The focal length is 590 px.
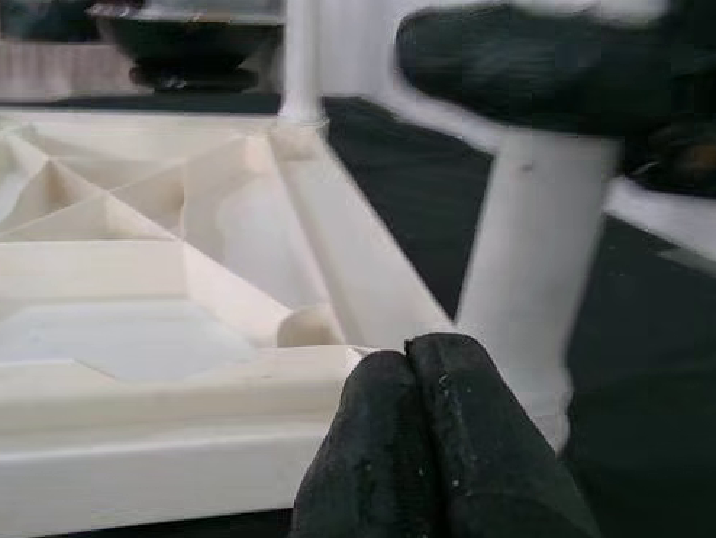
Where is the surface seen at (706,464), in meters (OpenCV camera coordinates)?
(0.139, 0.078, 0.228)

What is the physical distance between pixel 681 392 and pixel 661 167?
17.8 centimetres

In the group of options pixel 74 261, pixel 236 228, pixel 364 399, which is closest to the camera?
pixel 364 399

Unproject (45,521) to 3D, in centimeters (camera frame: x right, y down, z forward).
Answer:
(-8.6, 7.0, 16.1)

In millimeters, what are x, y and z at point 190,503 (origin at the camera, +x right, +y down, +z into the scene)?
(-48, 68, 168)

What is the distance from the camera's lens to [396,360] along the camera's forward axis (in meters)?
0.084

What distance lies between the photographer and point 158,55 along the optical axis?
847 mm

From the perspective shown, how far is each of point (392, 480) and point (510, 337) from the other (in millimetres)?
133

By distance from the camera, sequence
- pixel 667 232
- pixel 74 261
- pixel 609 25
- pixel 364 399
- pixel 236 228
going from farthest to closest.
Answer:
pixel 667 232 > pixel 236 228 > pixel 74 261 > pixel 609 25 > pixel 364 399

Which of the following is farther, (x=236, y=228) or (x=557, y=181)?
(x=236, y=228)

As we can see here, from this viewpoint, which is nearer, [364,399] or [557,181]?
[364,399]

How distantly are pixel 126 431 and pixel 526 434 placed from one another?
130 mm

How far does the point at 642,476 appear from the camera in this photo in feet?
0.714

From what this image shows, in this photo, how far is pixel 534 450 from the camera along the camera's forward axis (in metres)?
0.064

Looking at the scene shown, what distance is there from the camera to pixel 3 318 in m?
0.243

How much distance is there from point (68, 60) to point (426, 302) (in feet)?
2.710

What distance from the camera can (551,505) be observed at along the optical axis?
0.190ft

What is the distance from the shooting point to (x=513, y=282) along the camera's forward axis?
17.2cm

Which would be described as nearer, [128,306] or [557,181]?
[557,181]

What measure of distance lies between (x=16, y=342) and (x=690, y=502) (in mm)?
261

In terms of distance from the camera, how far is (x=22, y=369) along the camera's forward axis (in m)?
0.157

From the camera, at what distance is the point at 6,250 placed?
9.26 inches

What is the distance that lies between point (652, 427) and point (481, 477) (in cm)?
22.2
